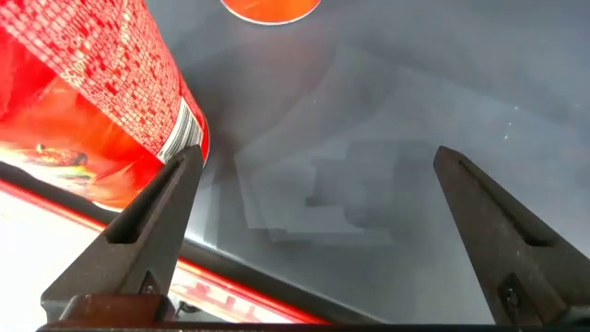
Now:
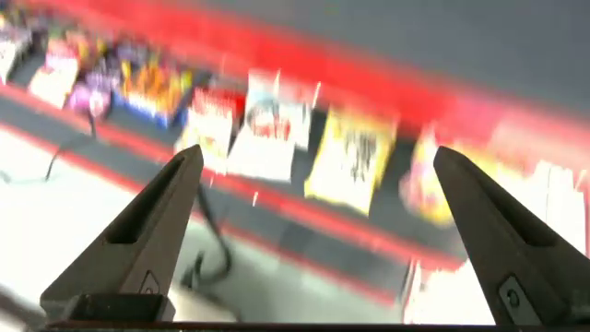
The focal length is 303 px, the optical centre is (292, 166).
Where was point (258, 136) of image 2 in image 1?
hidden
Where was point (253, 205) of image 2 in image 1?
hidden
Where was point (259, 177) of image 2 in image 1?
hidden
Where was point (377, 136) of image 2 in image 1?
hidden
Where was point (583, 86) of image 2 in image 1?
out of view
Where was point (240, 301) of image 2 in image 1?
out of view
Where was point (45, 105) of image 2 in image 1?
out of view
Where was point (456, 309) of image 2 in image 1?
out of view
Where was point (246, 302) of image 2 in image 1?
out of view
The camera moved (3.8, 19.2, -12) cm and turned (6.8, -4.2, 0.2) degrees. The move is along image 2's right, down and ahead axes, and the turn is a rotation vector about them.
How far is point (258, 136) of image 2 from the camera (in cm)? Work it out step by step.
In image 1: hidden, so can't triangulate
Estimated depth ~ 63.8 cm
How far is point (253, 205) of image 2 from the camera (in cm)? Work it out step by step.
In image 1: hidden, so can't triangulate
Estimated depth ~ 102.5 cm
